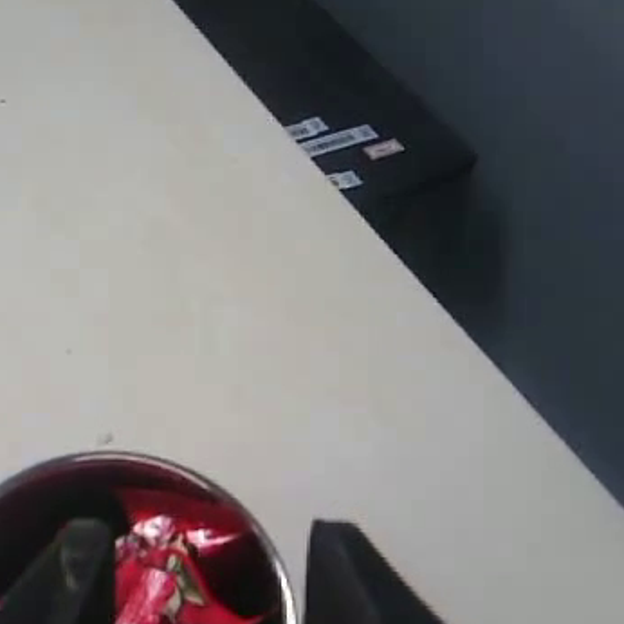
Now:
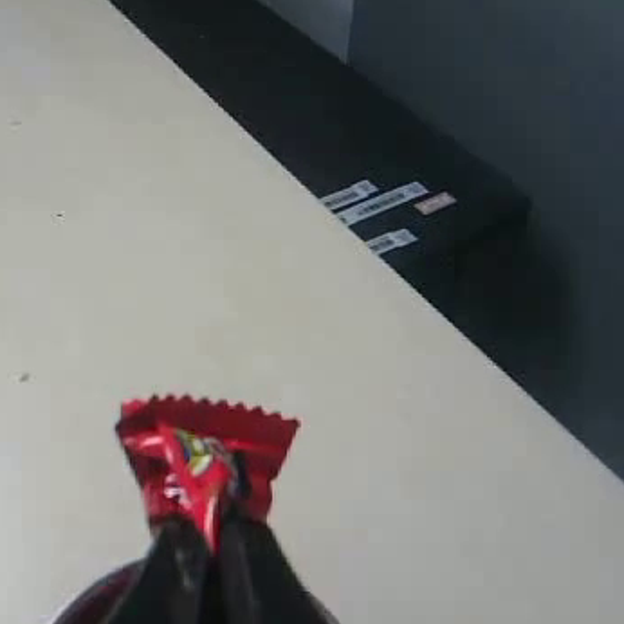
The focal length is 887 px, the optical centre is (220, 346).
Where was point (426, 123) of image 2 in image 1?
[382, 67]
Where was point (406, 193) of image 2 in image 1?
[356, 136]
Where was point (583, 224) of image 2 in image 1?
[525, 185]
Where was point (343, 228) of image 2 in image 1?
[302, 156]
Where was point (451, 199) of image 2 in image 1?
[400, 147]
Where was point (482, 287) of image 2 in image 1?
[420, 239]
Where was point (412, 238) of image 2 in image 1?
[357, 181]
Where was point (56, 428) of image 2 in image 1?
out of view
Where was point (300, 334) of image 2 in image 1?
[251, 260]
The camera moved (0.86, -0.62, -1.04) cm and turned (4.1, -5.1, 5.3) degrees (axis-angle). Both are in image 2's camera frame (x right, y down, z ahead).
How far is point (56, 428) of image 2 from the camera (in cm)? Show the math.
Match in image 1: out of view, so can't triangulate
Depth by eye ≈ 30.7 cm
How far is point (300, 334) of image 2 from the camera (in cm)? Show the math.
Match in image 1: (251, 260)
Lens distortion: small
Without the rotation = (251, 260) rotated by (-4.1, 5.1, -5.3) degrees = (325, 317)
Parallax in x = 325 − 300 = 25 px
Pixels from centre = 325 − 220 = 105 px
Depth = (focal length × move right − pixels from centre × move ahead) / parallax = (887 × 0.86 − 105 × (-1.04)) / 25 = (762.82 − (-109.2)) / 25 = 872.02 / 25 = 34.9 cm
